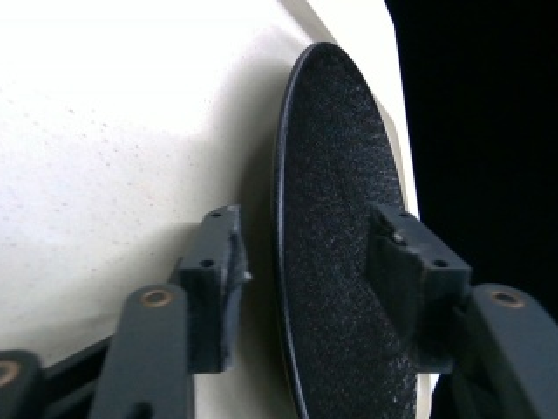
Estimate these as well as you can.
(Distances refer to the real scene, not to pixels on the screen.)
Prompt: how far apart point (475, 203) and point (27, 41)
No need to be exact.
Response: 40 inches

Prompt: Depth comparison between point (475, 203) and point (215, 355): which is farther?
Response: point (475, 203)

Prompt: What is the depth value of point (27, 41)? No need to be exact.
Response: 3 inches

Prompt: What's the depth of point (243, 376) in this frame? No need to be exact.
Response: 5 inches

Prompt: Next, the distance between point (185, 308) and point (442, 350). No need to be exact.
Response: 2 inches

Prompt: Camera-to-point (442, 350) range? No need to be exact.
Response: 3 inches

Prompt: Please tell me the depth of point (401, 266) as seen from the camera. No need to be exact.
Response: 3 inches

